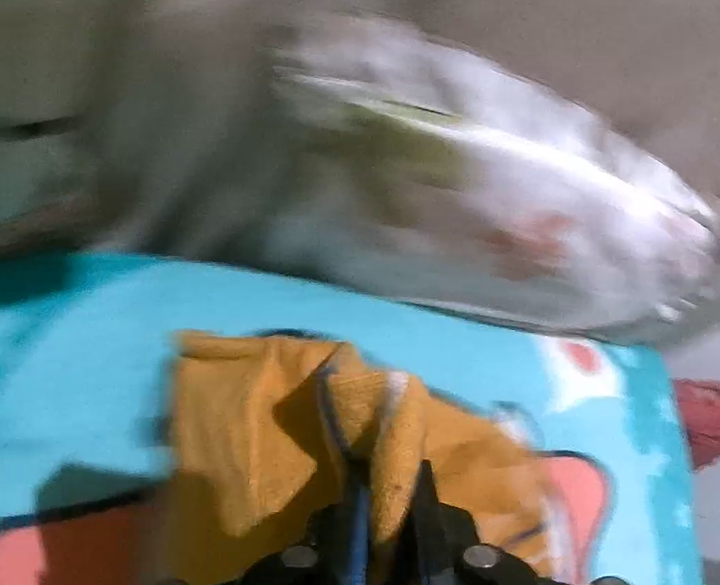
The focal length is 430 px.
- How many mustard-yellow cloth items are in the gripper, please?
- There is one mustard-yellow cloth item in the gripper.
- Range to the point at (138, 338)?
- about 23.9 centimeters
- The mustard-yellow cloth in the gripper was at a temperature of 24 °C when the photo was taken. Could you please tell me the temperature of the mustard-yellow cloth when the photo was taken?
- The mustard-yellow cloth was at 24 °C.
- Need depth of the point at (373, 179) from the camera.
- about 23.1 centimeters
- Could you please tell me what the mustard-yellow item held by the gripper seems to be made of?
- Soft fabric
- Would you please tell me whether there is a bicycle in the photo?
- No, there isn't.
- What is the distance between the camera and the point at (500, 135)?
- about 21.4 centimeters
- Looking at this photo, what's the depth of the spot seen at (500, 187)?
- about 22.9 centimeters
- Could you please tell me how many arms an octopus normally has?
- An octopus normally has eight arms.
